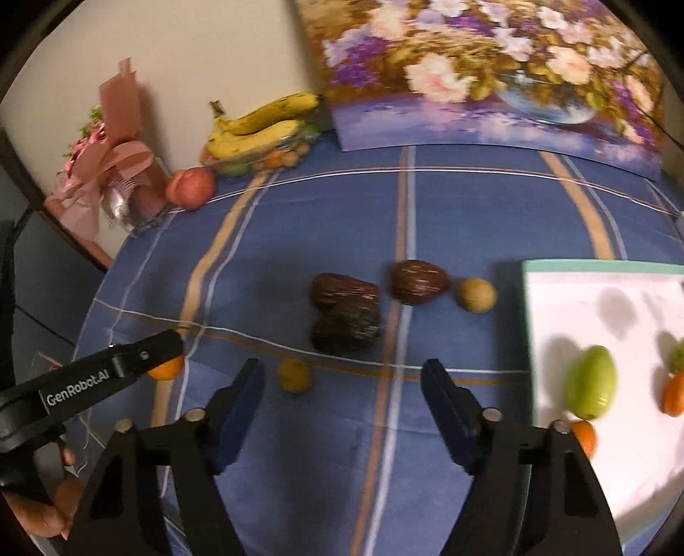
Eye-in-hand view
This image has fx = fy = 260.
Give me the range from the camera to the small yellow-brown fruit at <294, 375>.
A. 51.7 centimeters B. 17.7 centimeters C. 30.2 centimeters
B.
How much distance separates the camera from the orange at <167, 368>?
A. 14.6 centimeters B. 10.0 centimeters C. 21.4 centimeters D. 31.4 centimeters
A.
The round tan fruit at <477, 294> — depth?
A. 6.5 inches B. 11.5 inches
A.
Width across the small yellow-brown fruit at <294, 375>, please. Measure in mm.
26 millimeters
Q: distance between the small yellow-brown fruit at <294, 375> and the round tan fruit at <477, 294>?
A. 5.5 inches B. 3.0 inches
A.
